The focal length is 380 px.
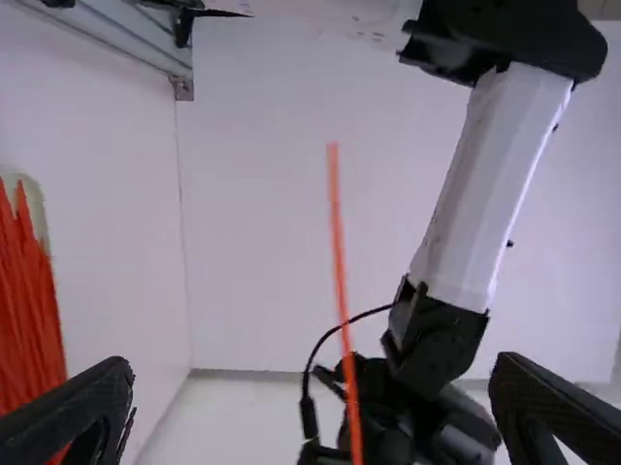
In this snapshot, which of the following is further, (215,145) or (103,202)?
(215,145)

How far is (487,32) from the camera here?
0.807 ft

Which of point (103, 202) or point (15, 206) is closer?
point (15, 206)

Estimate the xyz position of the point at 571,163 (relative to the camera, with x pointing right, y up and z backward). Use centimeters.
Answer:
(51.7, 14.7, -74.8)

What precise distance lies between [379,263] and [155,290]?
0.449m

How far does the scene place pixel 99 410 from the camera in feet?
0.266

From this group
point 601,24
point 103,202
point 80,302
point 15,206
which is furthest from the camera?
point 601,24

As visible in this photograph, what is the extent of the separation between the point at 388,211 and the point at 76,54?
579 mm

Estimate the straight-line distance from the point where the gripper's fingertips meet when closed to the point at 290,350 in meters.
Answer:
0.811

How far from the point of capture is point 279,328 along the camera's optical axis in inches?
33.86

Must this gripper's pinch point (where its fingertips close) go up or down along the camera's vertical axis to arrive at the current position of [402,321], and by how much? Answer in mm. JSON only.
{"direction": "down", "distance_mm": 32}

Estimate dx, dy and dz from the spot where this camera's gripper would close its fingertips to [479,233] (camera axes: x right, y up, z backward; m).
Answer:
(0.121, 0.037, -0.179)

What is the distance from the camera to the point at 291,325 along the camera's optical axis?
0.858 meters

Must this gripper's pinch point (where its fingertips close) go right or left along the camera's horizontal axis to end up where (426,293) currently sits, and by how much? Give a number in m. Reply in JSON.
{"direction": "right", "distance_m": 0.084}

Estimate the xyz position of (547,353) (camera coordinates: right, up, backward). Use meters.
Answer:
(0.531, -0.262, -0.847)

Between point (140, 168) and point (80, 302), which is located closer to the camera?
point (80, 302)

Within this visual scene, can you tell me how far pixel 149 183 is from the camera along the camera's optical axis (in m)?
0.654

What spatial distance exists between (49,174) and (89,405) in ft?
1.401

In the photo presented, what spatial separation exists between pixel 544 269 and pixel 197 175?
756 millimetres

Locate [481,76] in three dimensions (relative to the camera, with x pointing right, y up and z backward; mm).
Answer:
(127, 121, -283)

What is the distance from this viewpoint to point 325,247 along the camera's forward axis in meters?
0.811

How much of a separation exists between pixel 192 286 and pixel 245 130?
0.357 meters

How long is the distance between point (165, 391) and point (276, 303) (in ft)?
0.925

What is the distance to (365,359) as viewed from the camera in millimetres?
332

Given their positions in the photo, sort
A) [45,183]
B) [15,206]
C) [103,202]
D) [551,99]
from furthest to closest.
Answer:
1. [103,202]
2. [45,183]
3. [15,206]
4. [551,99]

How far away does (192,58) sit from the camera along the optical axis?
729 millimetres

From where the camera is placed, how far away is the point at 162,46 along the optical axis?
60.0 centimetres
